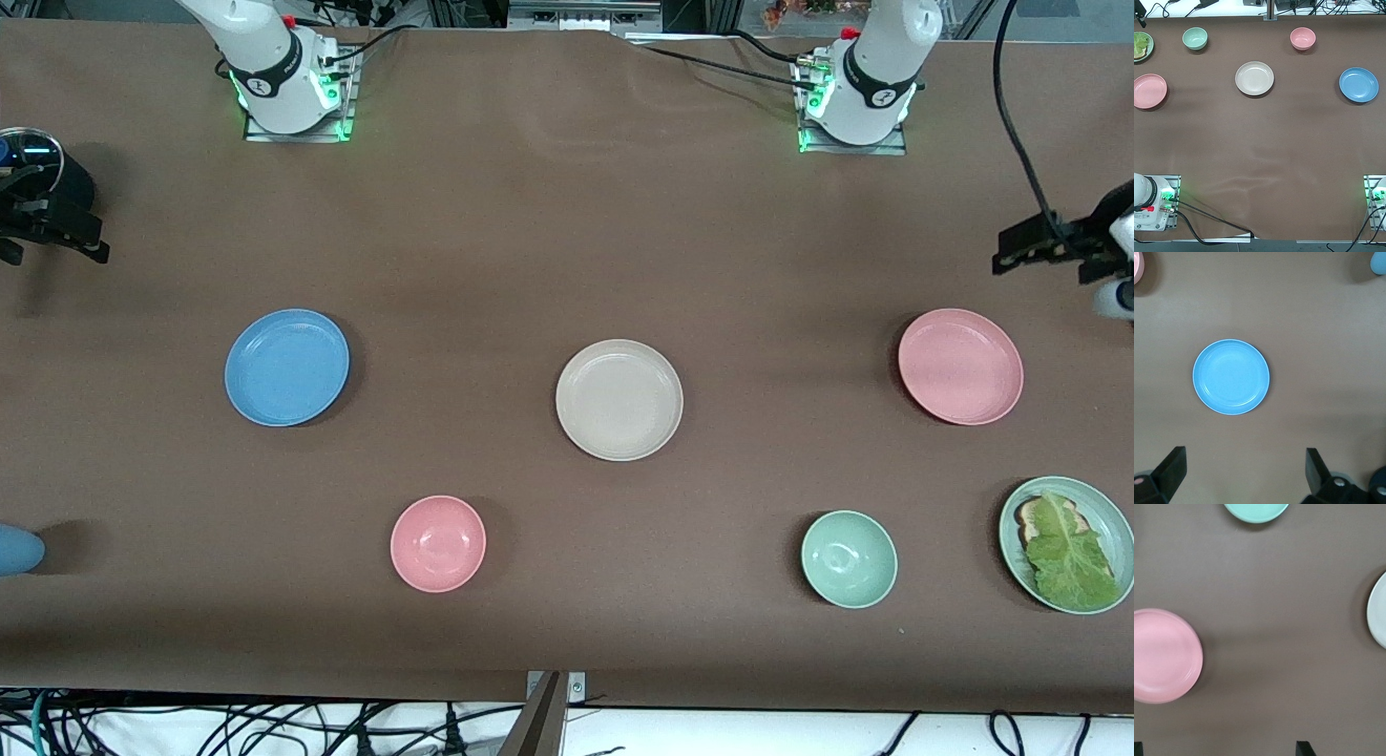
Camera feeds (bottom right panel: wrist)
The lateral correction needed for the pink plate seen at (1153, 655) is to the left.
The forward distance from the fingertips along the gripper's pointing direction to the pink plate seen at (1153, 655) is 38.4 centimeters.
